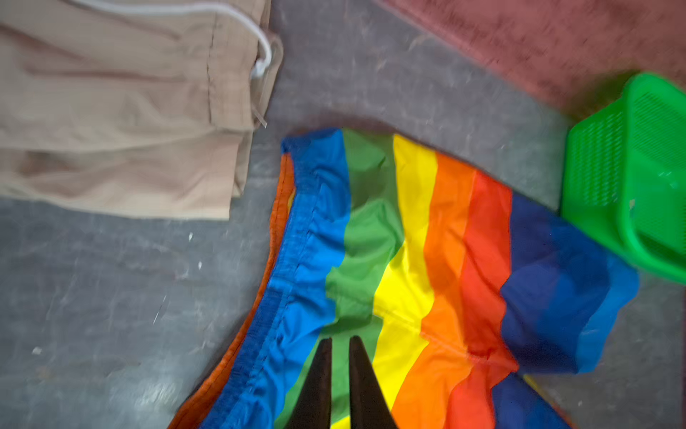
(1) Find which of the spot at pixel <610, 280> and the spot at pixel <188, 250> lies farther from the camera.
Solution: spot at pixel <610, 280>
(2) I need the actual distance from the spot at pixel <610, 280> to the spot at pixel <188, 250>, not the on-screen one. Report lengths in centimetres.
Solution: 52.6
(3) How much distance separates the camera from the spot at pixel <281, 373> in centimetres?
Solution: 23.4
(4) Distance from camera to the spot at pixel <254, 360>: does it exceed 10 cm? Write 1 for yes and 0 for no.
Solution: 1
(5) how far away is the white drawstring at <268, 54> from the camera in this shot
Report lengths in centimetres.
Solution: 23.9
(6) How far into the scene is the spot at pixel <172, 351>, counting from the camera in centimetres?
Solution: 23.5
